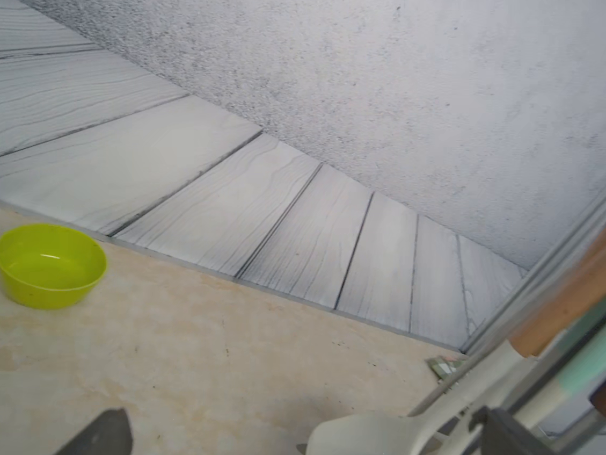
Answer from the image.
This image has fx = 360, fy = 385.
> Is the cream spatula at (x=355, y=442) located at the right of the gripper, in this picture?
Yes
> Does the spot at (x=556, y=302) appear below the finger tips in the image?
No.
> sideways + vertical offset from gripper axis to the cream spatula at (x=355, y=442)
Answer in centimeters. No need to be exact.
The gripper should go 6 cm right and 24 cm down.
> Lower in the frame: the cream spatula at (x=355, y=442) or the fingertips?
The cream spatula at (x=355, y=442) is lower in the frame.
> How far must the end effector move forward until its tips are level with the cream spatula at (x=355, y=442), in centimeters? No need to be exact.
15 cm from the fingertips.
